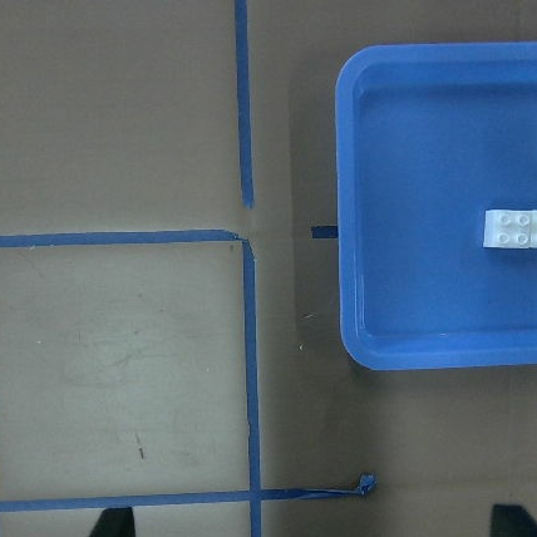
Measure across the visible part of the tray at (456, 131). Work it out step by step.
Actual size ≈ 26.2 cm
Edges: (501, 44), (506, 364)
Size in the image = √((506 - 501)² + (364 - 44)²) = 320 px
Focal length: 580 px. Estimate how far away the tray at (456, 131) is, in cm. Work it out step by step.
Distance = focal length · actual size / size in the image = 580 · 26.2 / 320 = 47.5 cm
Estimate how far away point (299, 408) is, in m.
0.527
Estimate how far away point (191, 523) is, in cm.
53.7
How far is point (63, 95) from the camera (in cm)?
48.7
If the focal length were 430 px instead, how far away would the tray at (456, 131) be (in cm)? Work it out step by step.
Distance = focal length · actual size / size in the image = 430 · 26.2 / 320 = 35.2 cm
